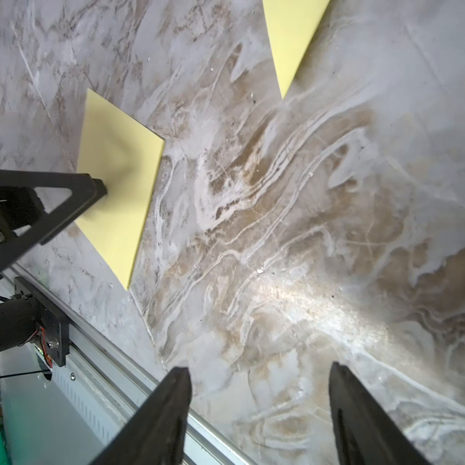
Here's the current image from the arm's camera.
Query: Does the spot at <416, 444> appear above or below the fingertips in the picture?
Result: below
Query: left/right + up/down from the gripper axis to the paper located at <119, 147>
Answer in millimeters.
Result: left: 137; up: 43
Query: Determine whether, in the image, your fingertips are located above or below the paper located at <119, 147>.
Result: below
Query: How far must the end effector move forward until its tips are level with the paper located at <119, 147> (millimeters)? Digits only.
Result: 192
